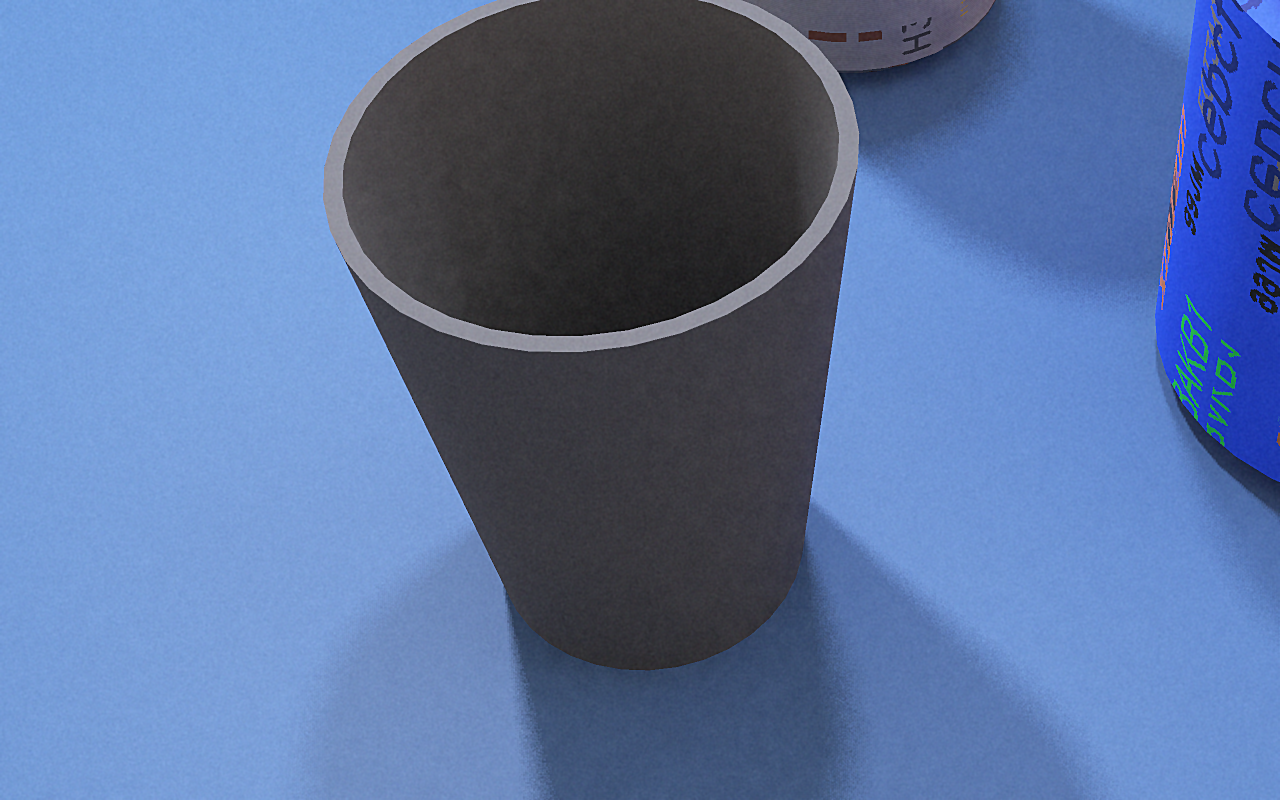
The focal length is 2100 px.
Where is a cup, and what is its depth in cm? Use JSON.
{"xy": [600, 230], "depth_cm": 37.7}
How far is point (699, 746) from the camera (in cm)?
36.6
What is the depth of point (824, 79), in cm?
32.4
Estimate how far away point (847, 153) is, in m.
0.313
